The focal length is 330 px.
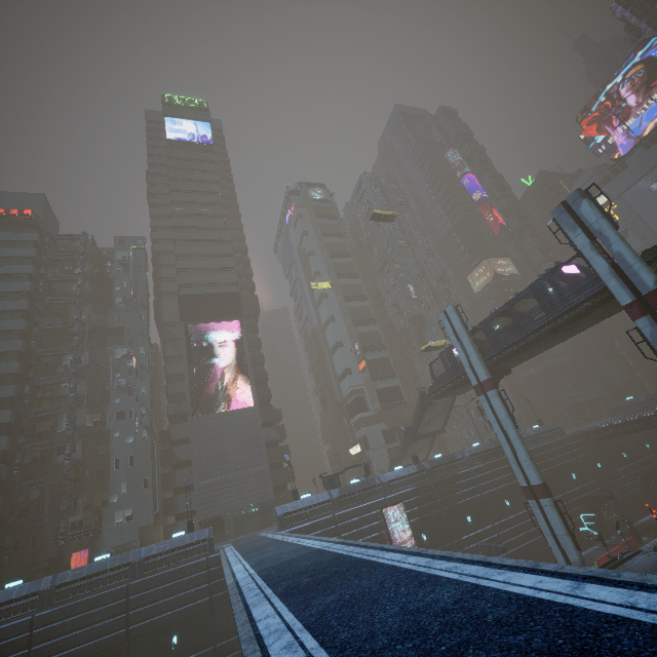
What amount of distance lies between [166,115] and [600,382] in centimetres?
10774

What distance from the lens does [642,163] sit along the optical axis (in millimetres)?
69938

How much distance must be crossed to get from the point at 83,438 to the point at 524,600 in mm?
50435

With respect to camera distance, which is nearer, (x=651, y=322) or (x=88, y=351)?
(x=651, y=322)

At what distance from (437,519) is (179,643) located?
85.0 ft

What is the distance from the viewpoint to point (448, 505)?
36.9 metres

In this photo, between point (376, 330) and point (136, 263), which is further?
point (376, 330)

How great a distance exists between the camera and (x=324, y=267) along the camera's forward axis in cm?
7575

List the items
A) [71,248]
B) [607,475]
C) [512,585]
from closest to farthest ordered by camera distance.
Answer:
[512,585] → [607,475] → [71,248]

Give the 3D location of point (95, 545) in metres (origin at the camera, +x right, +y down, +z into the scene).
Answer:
(-25.53, 23.84, 36.06)

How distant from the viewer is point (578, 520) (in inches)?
1593

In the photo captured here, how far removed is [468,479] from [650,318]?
2734cm

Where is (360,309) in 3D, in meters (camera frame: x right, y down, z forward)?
(6.82, -4.00, 69.25)

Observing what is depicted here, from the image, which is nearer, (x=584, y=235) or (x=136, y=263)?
(x=584, y=235)

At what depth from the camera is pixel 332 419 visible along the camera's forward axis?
240 feet

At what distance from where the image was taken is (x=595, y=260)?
69.5ft

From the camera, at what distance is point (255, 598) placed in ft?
30.1

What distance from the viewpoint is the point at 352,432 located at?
6394 cm

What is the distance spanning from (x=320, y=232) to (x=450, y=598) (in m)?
76.3

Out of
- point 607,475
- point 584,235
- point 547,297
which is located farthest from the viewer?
point 607,475

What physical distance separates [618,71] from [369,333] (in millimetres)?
79814

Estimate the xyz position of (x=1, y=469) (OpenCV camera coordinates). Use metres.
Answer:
(-34.46, 14.88, 34.62)

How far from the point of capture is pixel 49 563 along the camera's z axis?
3300 centimetres
